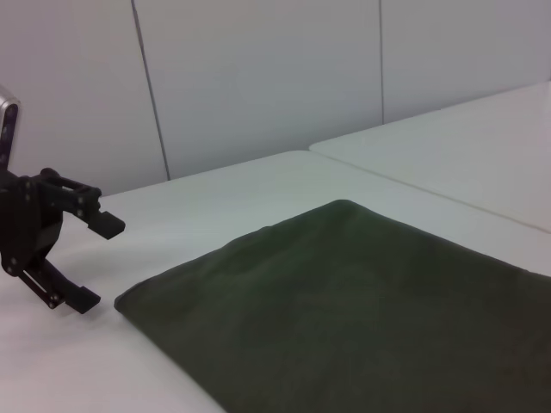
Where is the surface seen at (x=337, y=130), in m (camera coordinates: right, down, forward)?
(0.098, -0.133, 0.899)

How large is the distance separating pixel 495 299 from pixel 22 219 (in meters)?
0.35

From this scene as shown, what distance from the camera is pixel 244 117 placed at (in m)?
0.81

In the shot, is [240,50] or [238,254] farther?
[240,50]

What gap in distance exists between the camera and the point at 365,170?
702mm

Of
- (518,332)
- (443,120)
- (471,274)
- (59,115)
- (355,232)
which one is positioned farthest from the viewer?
(443,120)

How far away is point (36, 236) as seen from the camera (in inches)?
15.46

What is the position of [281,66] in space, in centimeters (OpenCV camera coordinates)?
(0.0, -21.9, 81.1)

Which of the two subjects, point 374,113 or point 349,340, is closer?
point 349,340

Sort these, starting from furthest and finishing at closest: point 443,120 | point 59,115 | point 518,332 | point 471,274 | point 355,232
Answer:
point 443,120 > point 59,115 > point 355,232 > point 471,274 > point 518,332

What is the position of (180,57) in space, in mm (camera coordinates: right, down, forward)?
(-142, -212, 738)

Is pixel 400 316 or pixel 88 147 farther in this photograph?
pixel 88 147

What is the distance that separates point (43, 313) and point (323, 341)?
242mm

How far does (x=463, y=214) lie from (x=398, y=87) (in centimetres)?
45.6

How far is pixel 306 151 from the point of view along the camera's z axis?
82.2 cm

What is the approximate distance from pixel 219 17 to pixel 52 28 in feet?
0.73

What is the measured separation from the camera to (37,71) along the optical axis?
2.181 feet

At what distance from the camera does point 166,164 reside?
2.547 ft

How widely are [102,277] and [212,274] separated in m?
0.12

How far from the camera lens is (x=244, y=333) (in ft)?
1.22

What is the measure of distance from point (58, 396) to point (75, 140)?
0.45 meters

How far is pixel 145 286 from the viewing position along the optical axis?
45.3 centimetres

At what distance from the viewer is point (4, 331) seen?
0.42 meters
